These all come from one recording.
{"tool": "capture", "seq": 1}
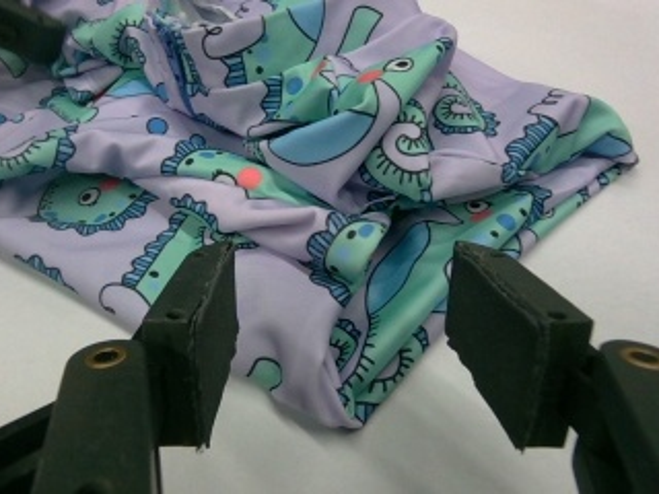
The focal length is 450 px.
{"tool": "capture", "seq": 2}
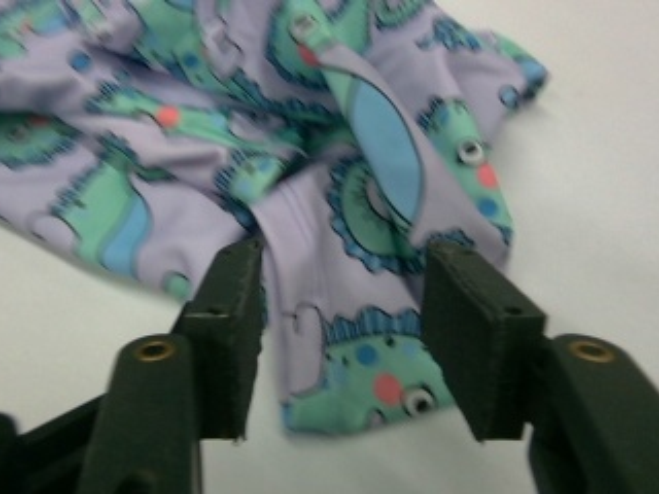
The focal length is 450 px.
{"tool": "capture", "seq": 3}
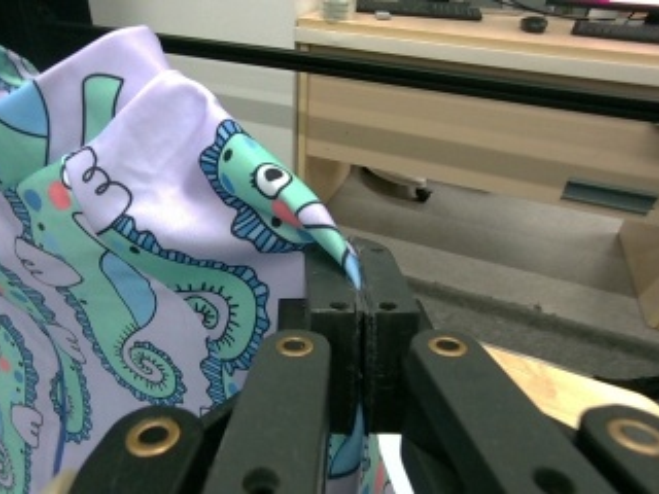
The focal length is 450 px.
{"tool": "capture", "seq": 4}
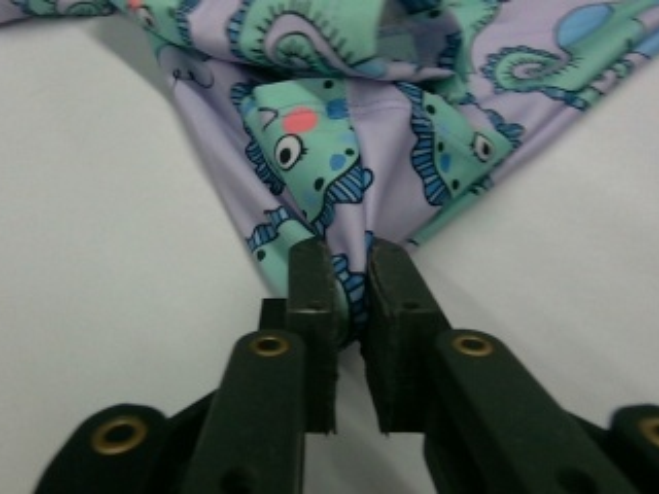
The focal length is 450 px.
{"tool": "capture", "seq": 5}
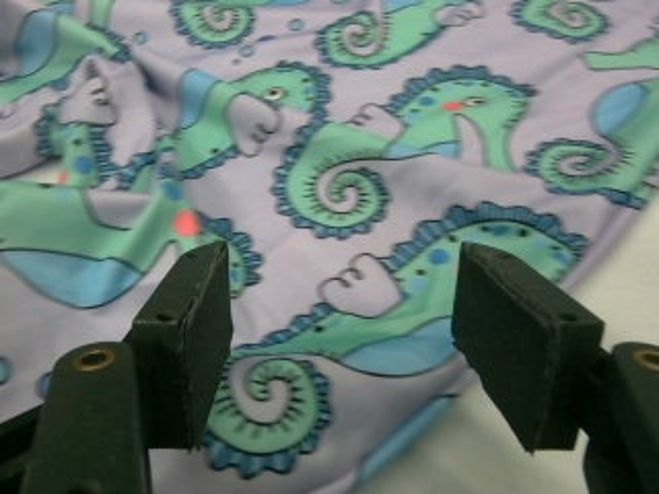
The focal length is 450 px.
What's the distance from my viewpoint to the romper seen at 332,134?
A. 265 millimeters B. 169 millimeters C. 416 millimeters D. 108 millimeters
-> B. 169 millimeters
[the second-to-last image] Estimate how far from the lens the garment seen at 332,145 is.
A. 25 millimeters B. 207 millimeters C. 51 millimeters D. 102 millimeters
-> D. 102 millimeters
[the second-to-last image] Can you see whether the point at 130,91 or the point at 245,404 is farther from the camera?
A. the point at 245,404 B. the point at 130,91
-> B. the point at 130,91
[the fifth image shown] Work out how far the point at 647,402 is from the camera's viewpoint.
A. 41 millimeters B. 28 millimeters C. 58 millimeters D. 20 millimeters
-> C. 58 millimeters
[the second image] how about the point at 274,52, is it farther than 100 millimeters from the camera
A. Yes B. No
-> A. Yes
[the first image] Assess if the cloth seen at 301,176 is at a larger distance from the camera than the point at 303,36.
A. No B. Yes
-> A. No
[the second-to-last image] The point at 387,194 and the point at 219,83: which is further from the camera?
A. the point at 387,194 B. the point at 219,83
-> B. the point at 219,83
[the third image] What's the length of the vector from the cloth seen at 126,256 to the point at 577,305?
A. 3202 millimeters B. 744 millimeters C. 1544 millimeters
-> C. 1544 millimeters
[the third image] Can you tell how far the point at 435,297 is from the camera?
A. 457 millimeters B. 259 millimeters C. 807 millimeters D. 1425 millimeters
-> D. 1425 millimeters
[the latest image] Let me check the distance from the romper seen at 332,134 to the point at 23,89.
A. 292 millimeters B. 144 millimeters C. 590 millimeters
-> B. 144 millimeters
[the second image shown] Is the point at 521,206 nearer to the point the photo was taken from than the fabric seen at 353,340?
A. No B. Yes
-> A. No
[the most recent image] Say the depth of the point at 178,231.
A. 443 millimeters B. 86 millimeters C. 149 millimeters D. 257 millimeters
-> C. 149 millimeters
